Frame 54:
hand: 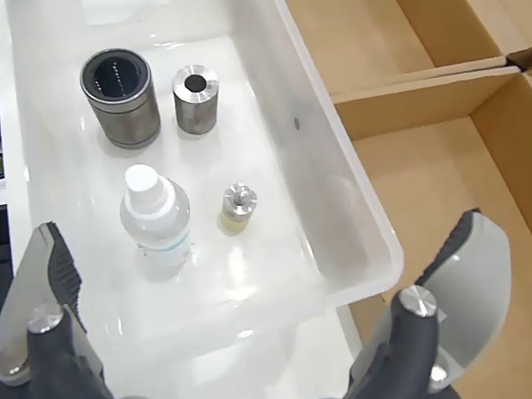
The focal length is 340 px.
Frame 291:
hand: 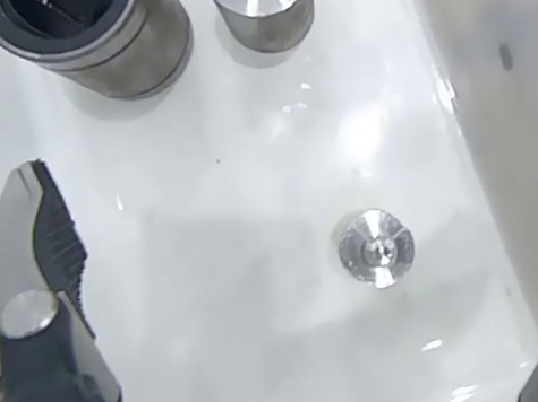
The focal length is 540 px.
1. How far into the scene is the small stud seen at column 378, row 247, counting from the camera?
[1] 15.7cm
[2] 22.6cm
[2]
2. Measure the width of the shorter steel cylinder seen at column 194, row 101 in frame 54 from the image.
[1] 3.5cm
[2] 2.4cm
[1]
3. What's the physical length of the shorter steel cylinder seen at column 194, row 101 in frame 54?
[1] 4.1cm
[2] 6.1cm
[2]
